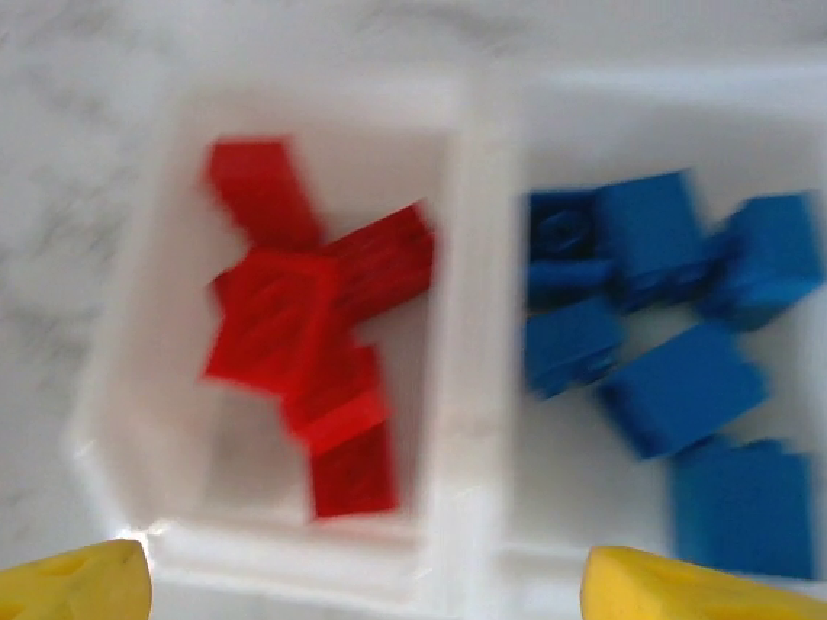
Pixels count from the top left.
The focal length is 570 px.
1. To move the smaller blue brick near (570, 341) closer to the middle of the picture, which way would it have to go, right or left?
Left
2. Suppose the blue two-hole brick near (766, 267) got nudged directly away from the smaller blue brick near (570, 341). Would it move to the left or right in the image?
Right
